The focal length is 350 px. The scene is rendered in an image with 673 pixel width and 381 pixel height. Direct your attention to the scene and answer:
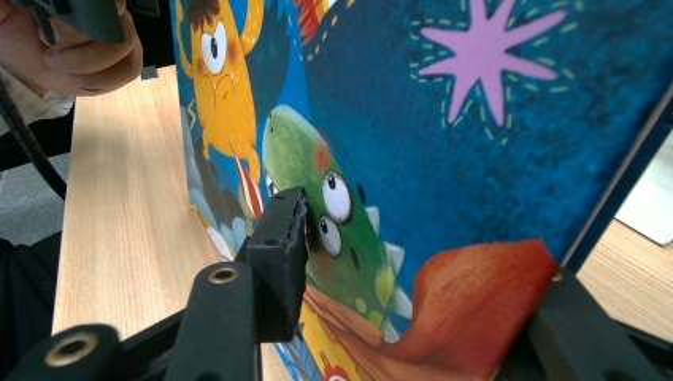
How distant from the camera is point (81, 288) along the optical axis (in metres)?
0.204

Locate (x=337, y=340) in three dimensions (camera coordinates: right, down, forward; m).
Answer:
(0.000, 0.043, 0.099)

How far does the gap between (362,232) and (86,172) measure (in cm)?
31.2

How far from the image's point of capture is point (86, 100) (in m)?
0.413

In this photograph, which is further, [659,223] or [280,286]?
[659,223]

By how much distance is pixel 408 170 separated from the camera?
6.5cm

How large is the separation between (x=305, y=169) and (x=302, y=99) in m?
0.019

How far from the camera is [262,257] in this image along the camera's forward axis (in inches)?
2.80

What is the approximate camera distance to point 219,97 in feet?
0.532

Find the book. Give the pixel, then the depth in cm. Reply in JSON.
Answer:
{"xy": [492, 157], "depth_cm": 5.8}

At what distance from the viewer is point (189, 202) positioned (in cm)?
25.5

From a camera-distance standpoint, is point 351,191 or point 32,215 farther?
point 32,215

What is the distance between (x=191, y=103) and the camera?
198 mm

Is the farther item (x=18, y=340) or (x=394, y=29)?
(x=18, y=340)

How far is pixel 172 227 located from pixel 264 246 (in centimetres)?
19.6

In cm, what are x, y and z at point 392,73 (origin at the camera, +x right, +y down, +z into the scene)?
(1.0, -2.1, 6.3)

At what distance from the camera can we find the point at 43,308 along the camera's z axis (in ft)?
0.878

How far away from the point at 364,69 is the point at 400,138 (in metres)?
0.016
